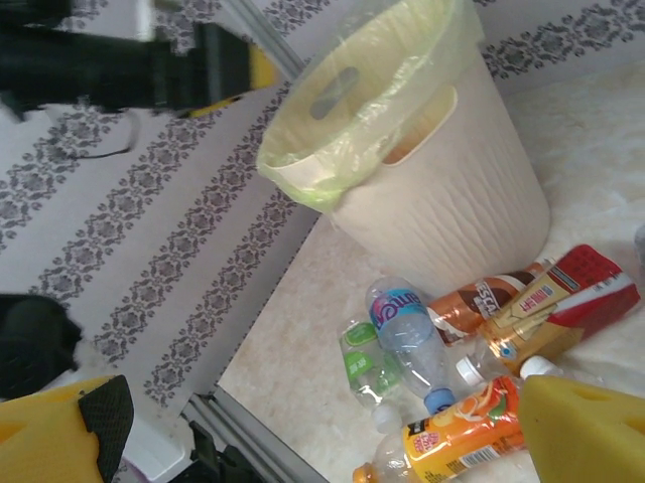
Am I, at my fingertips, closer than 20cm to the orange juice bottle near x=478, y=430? no
